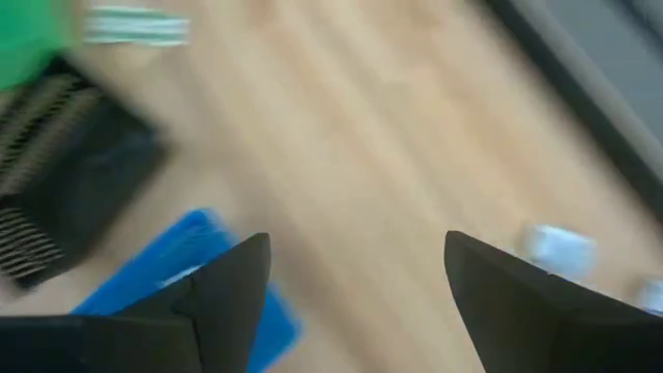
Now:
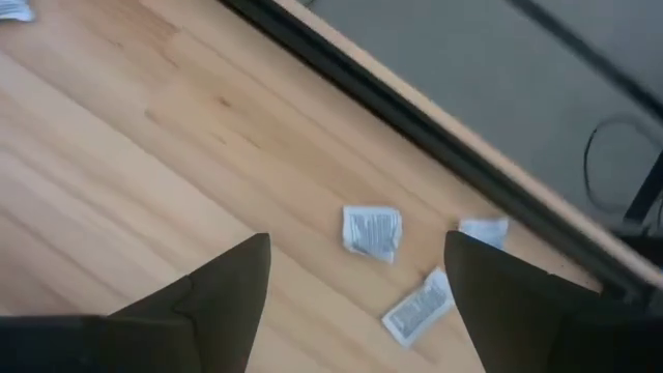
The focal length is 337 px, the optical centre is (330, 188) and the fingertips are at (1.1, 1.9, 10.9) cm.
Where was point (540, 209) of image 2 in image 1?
out of view
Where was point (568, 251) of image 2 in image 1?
out of view
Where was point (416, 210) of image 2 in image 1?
[609, 251]
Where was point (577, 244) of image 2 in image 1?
out of view
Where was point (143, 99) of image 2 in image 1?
[392, 73]
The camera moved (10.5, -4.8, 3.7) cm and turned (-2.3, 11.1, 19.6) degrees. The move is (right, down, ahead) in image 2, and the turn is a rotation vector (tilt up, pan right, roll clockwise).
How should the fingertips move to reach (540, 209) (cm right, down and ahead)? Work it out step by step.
Match in image 1: out of view, so can't triangulate
Depth ~ 27.3 cm
Right of the camera ~ 17.2 cm
Down from the camera ~ 1.8 cm
Offset = (right, down, depth) - fingertips = (17.2, 1.8, 27.3) - (1.1, 1.9, 10.9) = (16.1, -0.1, 16.4) cm
Between the fingers? no
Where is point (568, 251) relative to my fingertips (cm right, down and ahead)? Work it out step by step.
Match in image 1: out of view, so can't triangulate
Depth ~ 27.9 cm
Right of the camera ~ 20.0 cm
Down from the camera ~ 5.3 cm
Offset = (right, down, depth) - fingertips = (20.0, 5.3, 27.9) - (1.1, 1.9, 10.9) = (18.9, 3.4, 17.0) cm
Between the fingers? no
